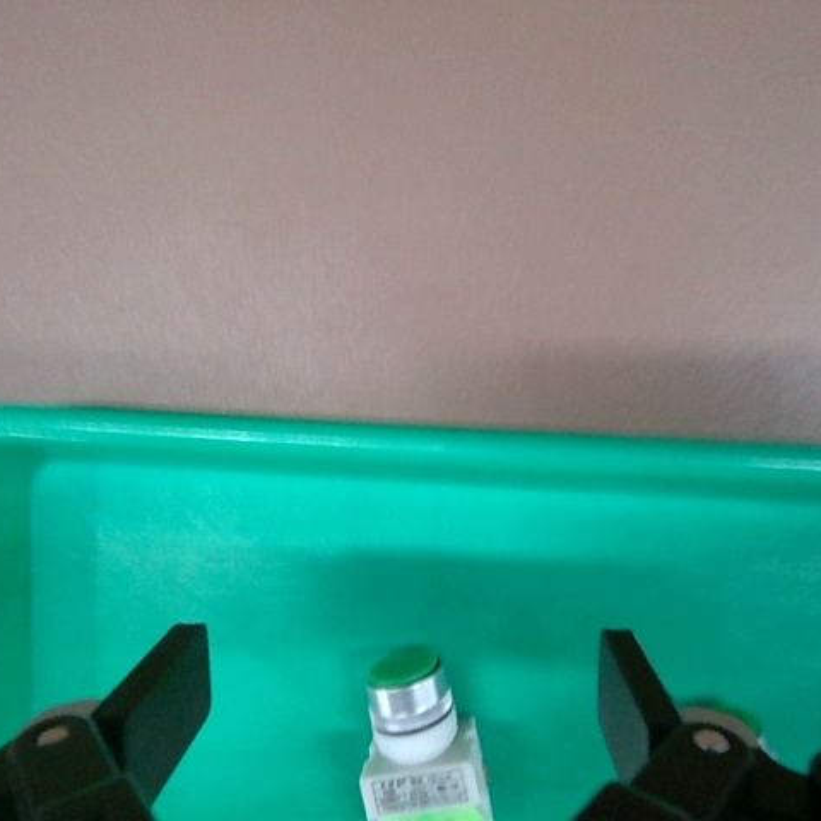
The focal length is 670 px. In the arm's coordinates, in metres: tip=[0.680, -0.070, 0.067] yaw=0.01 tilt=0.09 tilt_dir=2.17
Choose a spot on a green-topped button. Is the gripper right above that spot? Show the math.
Green-topped button: pixel (409, 666)
Where the gripper would land: (427, 596)
Gap right in the picture ≈ -0.004 m
Gap up in the picture ≈ -0.019 m
Picture right, in the arm's axes = (cos(yaw), sin(yaw)) = (cos(0.01), sin(0.01)) = (1.000, 0.010)
Picture up, in the arm's axes = (-sin(yaw), cos(yaw)) = (-0.010, 1.000)
Move = gap right × picture right + gap up × picture up = -0.004 × (1.000, 0.010) + (-0.019) × (-0.010, 1.000) = (-0.004, -0.019) m
Target = tip + move = (0.680, -0.070) + (-0.004, -0.019) = (0.676, -0.089) m
Distance to move = √((-0.004)² + (-0.019)²) = 0.019 m
Lined up (within 0.02 m)? 0.019 < 0.02, so yes
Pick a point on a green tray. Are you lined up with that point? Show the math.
Green tray: pixel (801, 585)
Where the gripper would land: (427, 596)
Gap right in the picture ≈ 0.126 m
Gap up in the picture ≈ 0.004 m
Picture right, in the arm's axes = (cos(yaw), sin(yaw)) = (cos(0.01), sin(0.01)) = (1.000, 0.010)
Picture up, in the arm's axes = (-sin(yaw), cos(yaw)) = (-0.010, 1.000)
Move = gap right × picture right + gap up × picture up = 0.126 × (1.000, 0.010) + 0.004 × (-0.010, 1.000) = (0.126, 0.005) m
Target = tip + move = (0.680, -0.070) + (0.126, 0.005) = (0.806, -0.065) m
Distance to move = √(0.126² + 0.005²) = 0.126 m
Lined up (within 0.02 m)? 0.126 ≥ 0.02, so no
